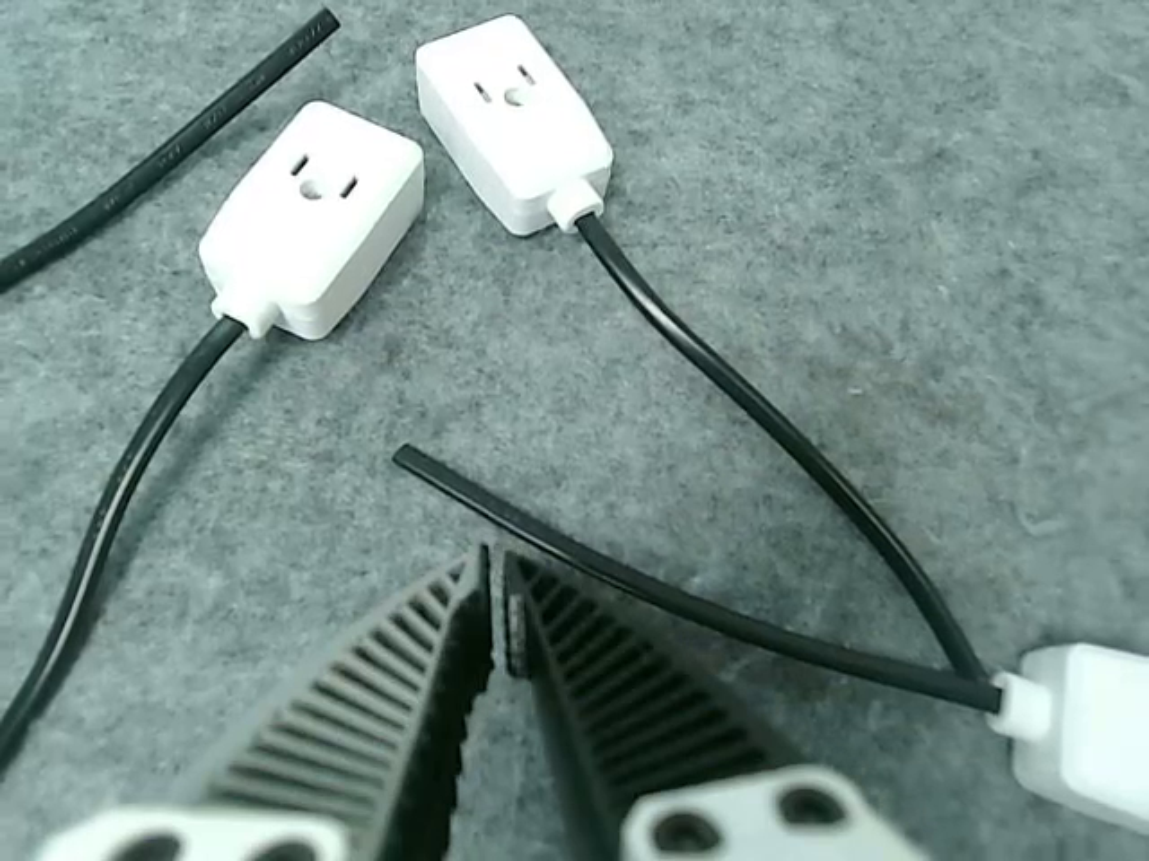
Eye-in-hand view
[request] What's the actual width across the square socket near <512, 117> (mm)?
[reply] 32 millimeters
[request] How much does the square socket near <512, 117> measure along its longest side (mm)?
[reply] 53 millimeters
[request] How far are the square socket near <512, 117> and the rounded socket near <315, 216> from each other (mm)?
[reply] 50 millimeters
